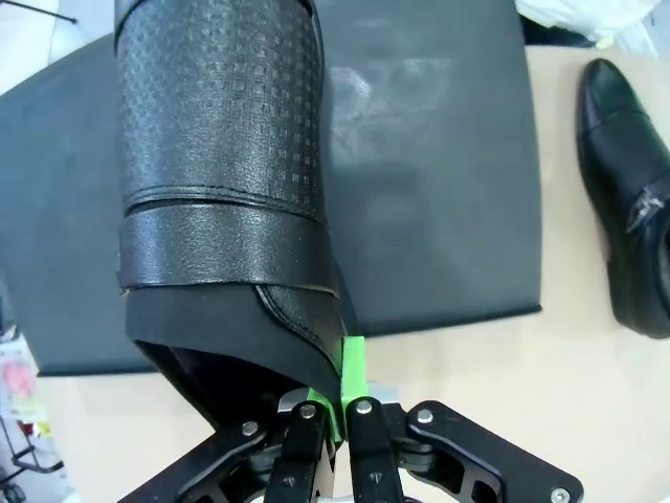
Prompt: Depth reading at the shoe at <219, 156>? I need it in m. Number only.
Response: 0.094

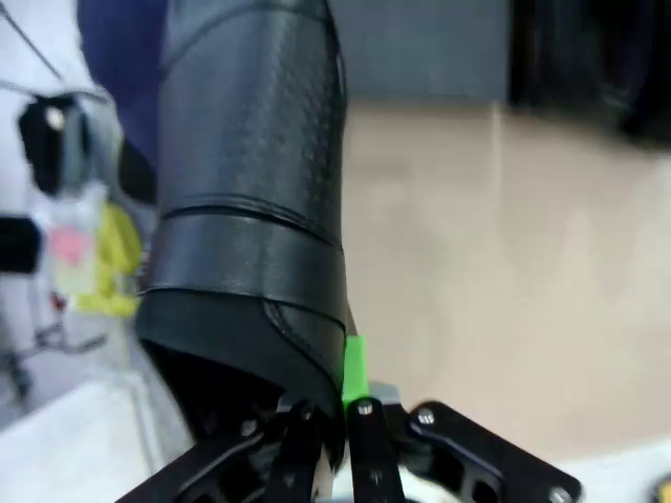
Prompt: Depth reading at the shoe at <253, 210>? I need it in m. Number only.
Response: 0.103

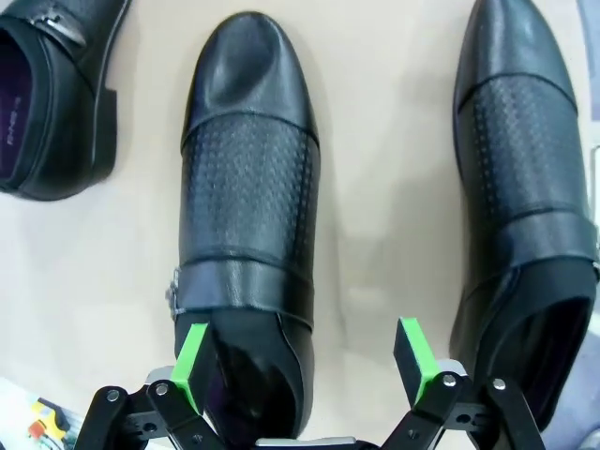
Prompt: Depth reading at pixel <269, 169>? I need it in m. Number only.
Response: 0.166

